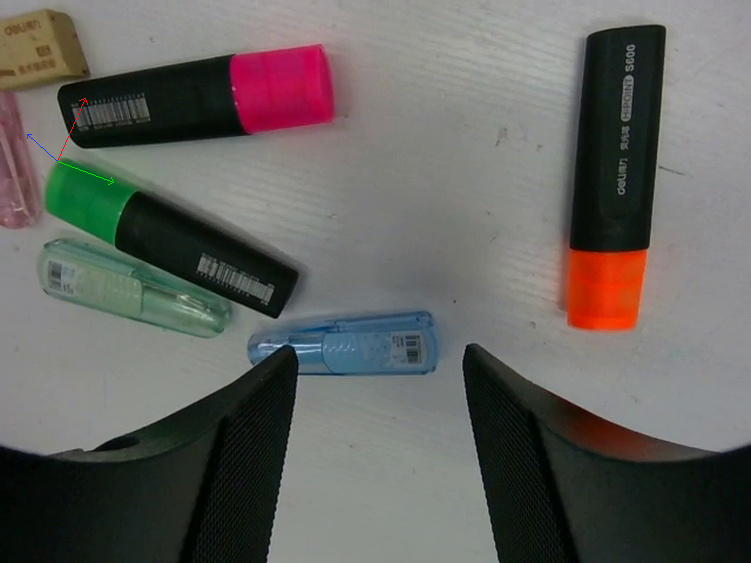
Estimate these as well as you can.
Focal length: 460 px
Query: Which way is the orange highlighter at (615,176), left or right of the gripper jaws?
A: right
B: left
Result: A
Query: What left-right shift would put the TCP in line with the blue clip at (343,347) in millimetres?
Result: 16 millimetres to the left
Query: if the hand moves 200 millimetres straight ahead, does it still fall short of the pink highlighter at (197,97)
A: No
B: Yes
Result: A
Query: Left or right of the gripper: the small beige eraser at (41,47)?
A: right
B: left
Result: B
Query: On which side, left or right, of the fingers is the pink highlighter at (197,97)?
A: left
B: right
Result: A
